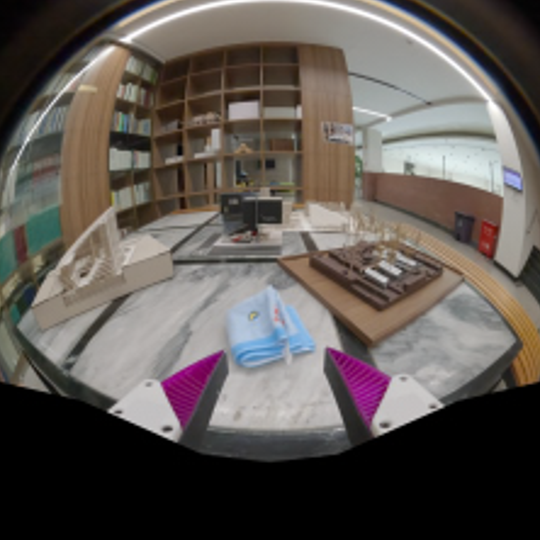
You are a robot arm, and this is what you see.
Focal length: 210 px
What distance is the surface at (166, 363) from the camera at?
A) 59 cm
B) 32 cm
B
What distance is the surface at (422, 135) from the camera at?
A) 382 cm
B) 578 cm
A
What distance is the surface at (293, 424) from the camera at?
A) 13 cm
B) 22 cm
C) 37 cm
B
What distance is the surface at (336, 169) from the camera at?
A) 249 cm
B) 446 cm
A
